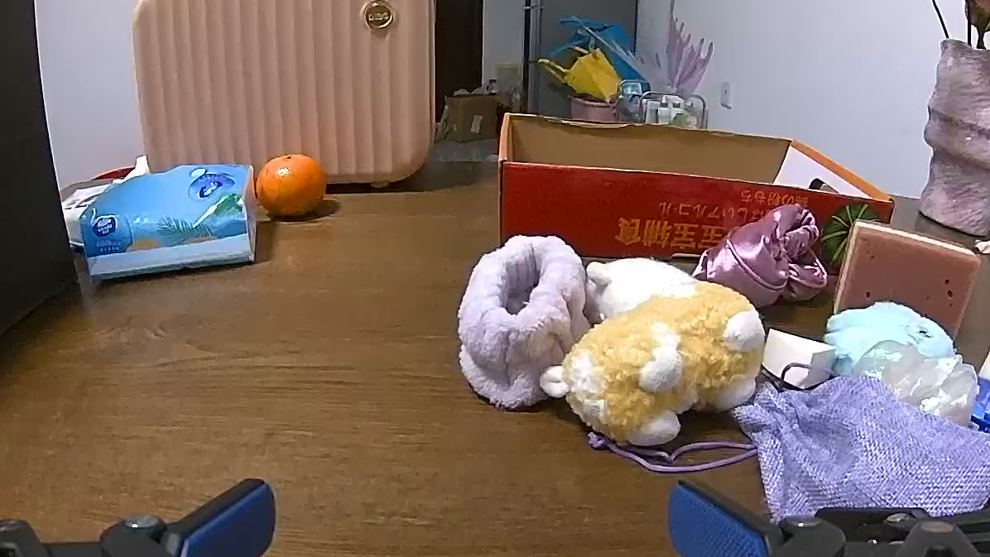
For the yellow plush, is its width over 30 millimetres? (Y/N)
Y.
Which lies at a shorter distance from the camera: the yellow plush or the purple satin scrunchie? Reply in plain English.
Comparing the yellow plush and the purple satin scrunchie, the smaller distance from the camera belongs to the yellow plush.
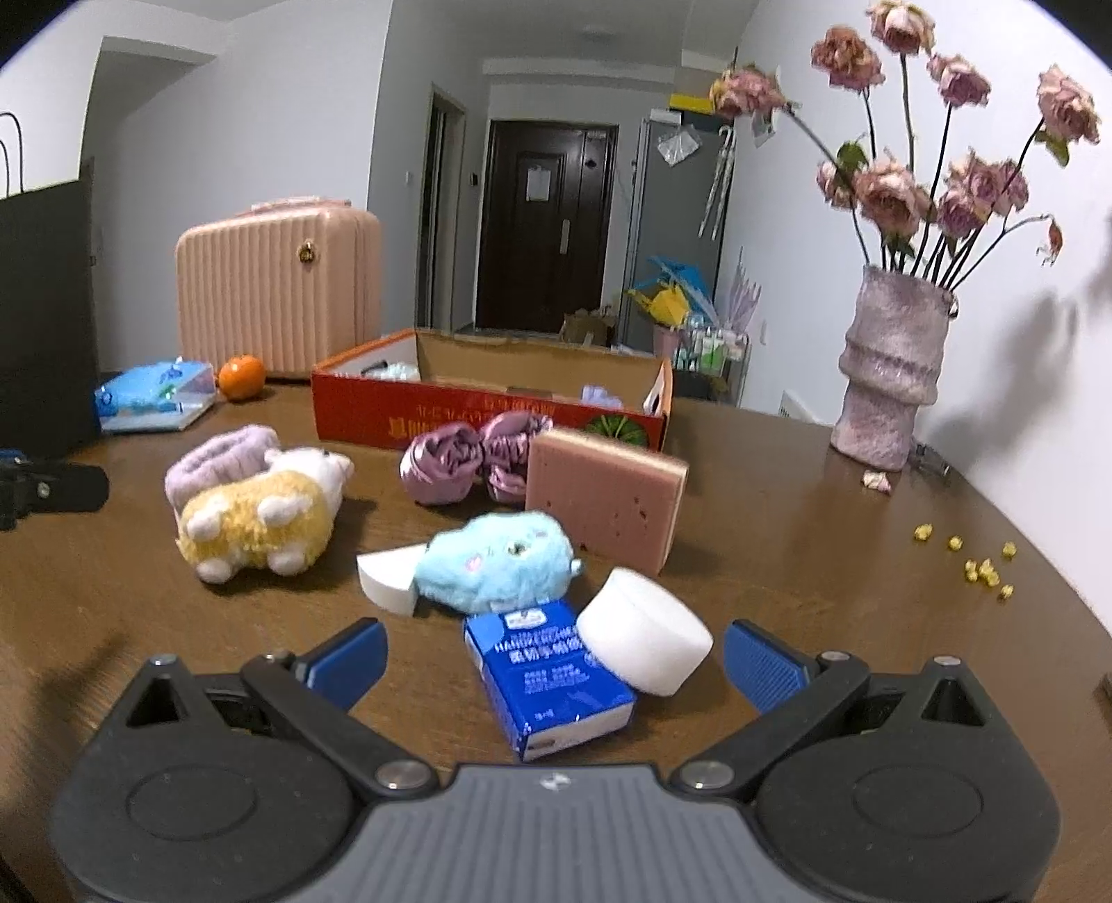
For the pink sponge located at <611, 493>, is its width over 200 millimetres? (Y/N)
N.
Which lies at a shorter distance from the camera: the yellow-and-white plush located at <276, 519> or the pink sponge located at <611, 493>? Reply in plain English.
Comparing the yellow-and-white plush located at <276, 519> and the pink sponge located at <611, 493>, the smaller distance from the camera belongs to the yellow-and-white plush.
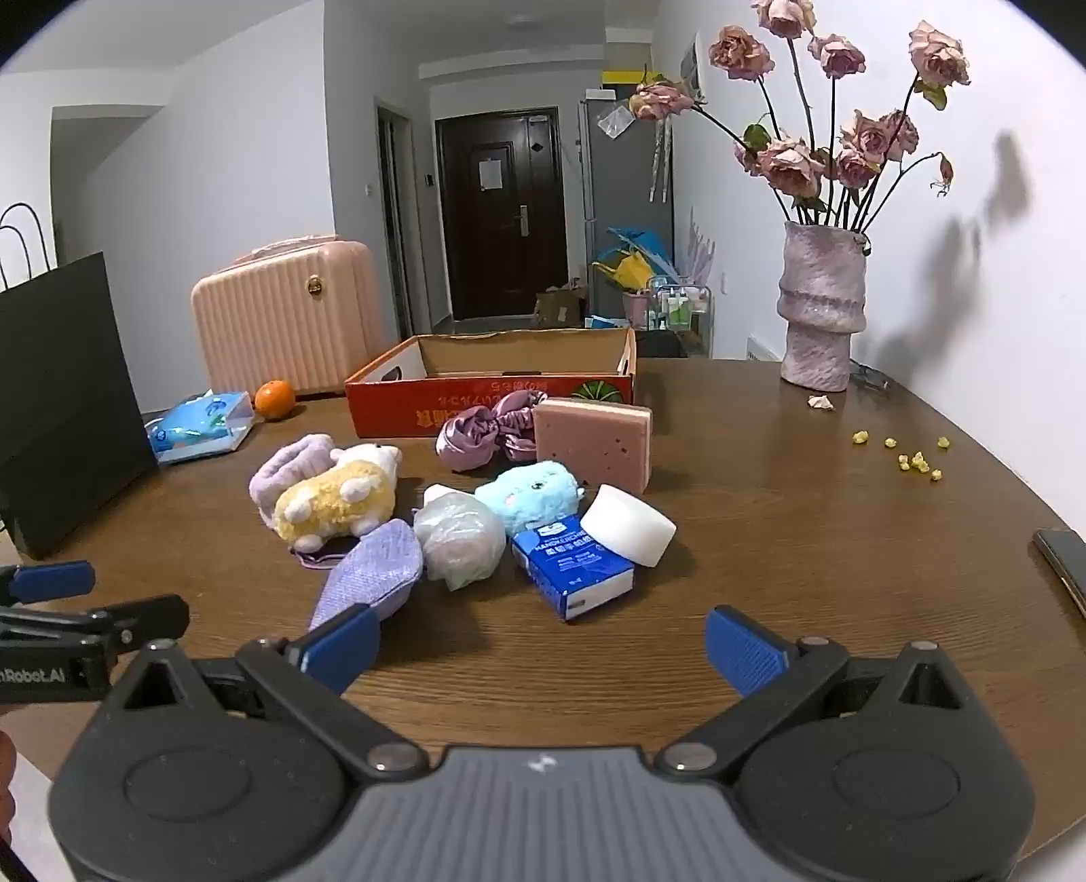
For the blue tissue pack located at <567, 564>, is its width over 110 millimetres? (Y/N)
N.
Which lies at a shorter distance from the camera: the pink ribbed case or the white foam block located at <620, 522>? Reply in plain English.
Comparing the pink ribbed case and the white foam block located at <620, 522>, the smaller distance from the camera belongs to the white foam block.
